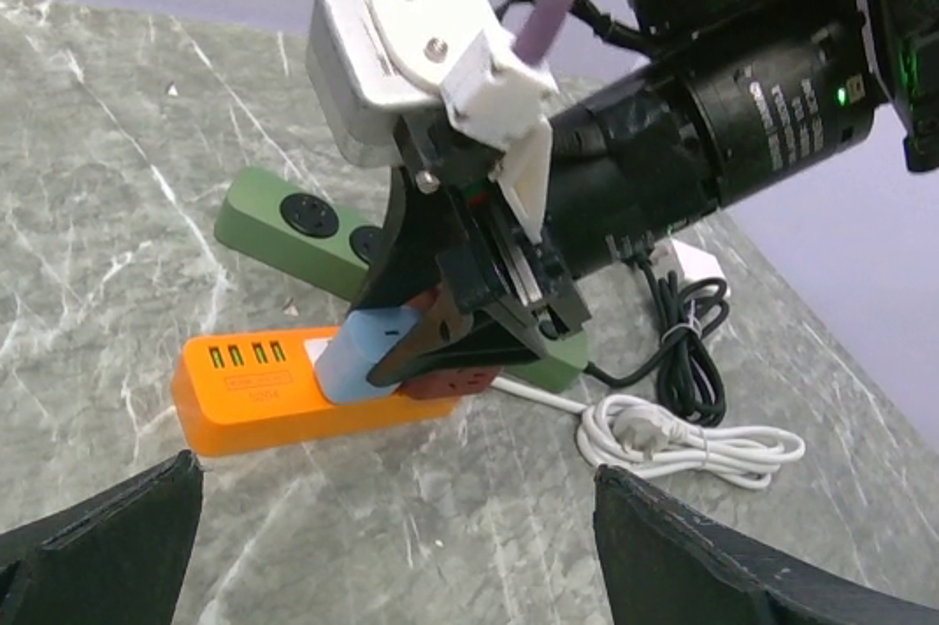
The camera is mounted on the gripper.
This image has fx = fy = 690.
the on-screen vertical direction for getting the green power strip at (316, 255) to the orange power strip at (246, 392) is down
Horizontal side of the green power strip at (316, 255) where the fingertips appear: right
